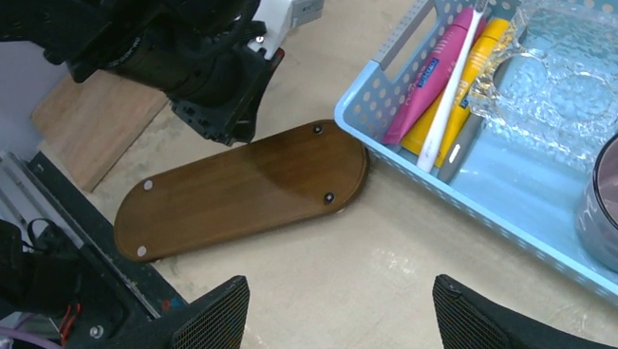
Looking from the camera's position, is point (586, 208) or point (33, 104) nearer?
point (586, 208)

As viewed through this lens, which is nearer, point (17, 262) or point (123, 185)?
point (17, 262)

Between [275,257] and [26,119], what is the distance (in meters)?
0.53

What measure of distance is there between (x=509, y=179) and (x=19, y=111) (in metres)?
0.72

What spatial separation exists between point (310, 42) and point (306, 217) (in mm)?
235

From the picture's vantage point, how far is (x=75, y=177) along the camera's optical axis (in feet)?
1.91

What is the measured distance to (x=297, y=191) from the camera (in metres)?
0.41

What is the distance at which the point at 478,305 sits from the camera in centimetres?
9.8

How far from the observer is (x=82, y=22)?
227mm

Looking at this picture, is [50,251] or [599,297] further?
[50,251]

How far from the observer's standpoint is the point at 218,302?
11.0cm

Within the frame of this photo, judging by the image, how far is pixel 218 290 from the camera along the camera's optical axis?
120 millimetres

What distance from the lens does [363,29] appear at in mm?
481

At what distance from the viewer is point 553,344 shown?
71mm

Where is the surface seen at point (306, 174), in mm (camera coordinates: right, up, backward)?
(-2, -1, -410)

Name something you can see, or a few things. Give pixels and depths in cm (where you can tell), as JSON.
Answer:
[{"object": "pale toothbrush", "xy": [450, 87], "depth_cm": 36.7}, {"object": "pink tube", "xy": [426, 78], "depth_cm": 37.1}, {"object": "clear glass dish", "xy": [563, 67]}, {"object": "yellow tube", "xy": [479, 55]}, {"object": "tray", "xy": [241, 187], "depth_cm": 44.0}]

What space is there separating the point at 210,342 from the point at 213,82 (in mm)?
255

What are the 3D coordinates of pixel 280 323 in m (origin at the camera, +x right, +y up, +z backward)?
(-0.026, -0.142, -0.393)
